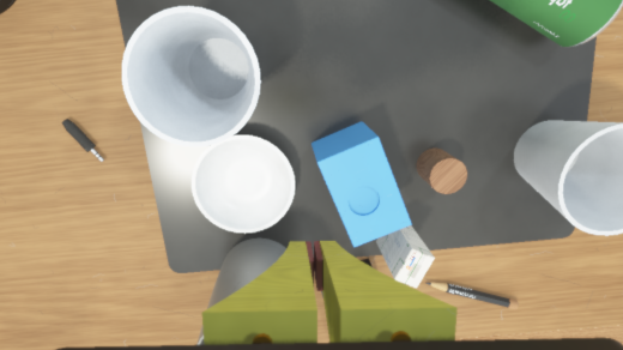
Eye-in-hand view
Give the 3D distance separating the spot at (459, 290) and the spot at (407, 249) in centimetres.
11.8
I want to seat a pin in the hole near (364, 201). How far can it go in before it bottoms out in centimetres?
0.3
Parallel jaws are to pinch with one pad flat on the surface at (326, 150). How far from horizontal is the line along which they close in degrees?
0
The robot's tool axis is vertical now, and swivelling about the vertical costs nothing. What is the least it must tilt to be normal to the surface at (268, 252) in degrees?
87
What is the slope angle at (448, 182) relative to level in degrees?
0
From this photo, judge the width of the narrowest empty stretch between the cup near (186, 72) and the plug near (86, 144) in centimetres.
10.1
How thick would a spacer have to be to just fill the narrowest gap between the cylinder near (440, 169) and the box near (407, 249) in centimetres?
4.4
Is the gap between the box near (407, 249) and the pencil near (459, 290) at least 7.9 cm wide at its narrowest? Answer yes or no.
No.
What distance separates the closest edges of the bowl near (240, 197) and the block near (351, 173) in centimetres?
2.3
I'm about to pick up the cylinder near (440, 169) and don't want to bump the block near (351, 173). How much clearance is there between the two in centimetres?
3.0
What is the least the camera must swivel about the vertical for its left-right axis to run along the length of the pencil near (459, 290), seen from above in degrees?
17
